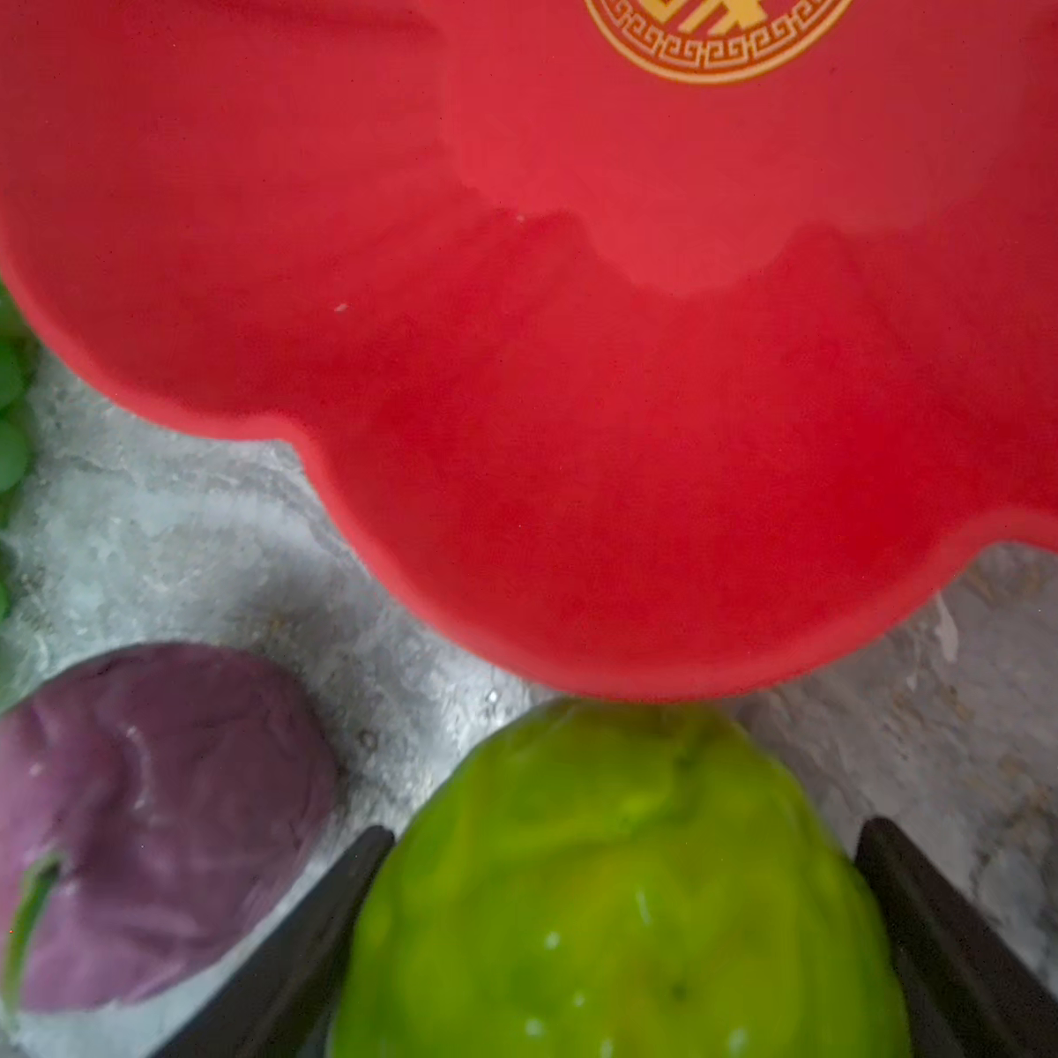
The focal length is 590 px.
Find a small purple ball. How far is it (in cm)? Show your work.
Location: (156, 769)
Edge pixels: (57, 675), (214, 961)
Apparent size = √((214 − 57)² + (961 − 675)²) = 326 px
Actual size ≈ 5.5 cm
Distance from the camera = focal length × actual size ÷ apparent size = 590 × 5.5 ÷ 326 = 10.0 cm
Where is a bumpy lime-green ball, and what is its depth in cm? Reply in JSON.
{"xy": [620, 901], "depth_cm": 6.2}
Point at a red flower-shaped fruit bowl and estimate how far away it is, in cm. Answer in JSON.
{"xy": [702, 310], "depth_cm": 11.3}
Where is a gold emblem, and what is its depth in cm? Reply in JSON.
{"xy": [702, 41], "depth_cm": 11.5}
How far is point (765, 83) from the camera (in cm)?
11.3
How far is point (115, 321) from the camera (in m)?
0.088
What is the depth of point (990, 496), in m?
0.065
